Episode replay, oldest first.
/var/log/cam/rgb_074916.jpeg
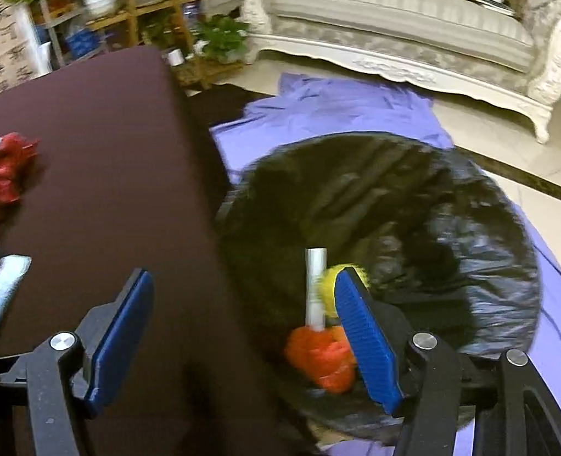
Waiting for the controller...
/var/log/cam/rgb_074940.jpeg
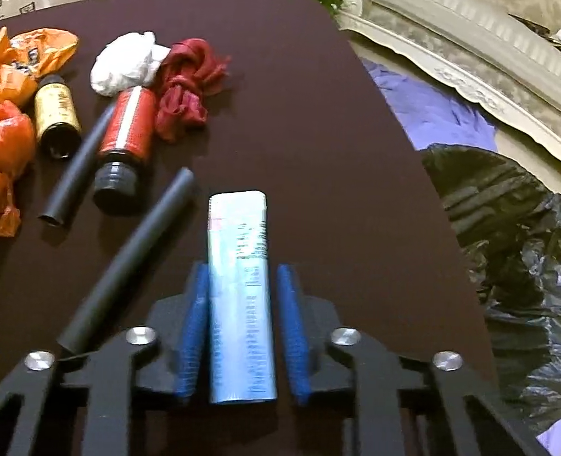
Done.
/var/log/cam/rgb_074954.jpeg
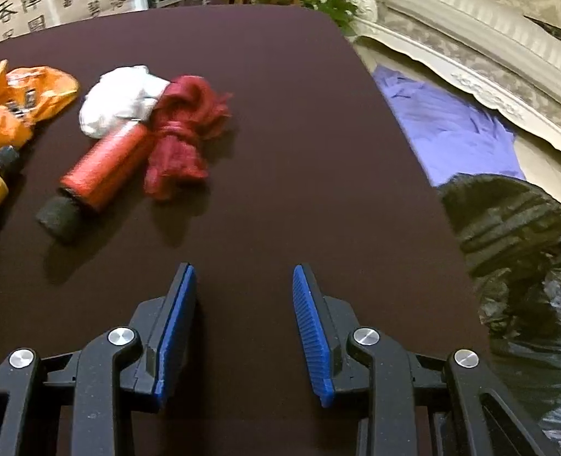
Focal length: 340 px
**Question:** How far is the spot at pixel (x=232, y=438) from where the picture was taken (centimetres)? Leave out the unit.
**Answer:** 9.8

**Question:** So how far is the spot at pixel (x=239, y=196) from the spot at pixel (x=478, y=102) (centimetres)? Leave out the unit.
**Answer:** 162.8

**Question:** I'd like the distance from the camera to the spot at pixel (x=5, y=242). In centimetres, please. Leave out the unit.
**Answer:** 12.7

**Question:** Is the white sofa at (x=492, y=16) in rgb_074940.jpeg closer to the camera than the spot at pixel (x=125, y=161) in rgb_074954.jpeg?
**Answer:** No.

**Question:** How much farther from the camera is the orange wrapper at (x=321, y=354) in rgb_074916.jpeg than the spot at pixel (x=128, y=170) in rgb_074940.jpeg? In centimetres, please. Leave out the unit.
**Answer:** 16.1

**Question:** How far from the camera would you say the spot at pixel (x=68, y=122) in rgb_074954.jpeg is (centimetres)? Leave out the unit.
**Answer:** 18.2

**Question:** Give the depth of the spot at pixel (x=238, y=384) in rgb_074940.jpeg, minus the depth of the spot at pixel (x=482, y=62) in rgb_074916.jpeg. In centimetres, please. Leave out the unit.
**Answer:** -102.9

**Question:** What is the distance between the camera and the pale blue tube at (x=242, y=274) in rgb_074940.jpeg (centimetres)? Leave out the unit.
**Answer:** 12.1

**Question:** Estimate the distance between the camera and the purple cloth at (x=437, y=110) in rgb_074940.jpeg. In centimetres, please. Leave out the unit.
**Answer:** 130.3

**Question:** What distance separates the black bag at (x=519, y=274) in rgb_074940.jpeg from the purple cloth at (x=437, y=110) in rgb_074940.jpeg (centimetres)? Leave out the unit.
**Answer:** 121.2

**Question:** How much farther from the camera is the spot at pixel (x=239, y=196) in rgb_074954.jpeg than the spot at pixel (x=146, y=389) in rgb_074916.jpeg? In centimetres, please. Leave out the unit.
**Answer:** 4.3

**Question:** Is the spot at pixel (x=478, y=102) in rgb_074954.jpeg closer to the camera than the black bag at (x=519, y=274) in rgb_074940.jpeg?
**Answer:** No.

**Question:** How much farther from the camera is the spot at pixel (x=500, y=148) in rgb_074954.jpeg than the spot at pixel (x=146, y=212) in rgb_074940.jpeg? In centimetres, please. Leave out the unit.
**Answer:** 101.9

